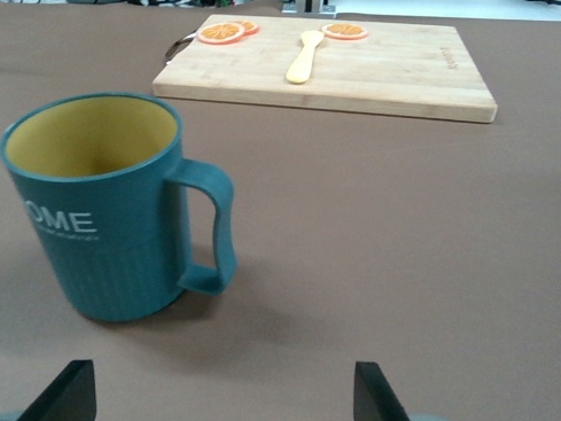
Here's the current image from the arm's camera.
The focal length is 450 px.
Should a stitched panorama frame go on the right or left edge to reveal more space on the side of the gripper opposite the cup? Return JSON. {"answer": "right"}
If you kept only the pixel columns with index above width / 2, would the cup still be visible? Return JSON. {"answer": "no"}
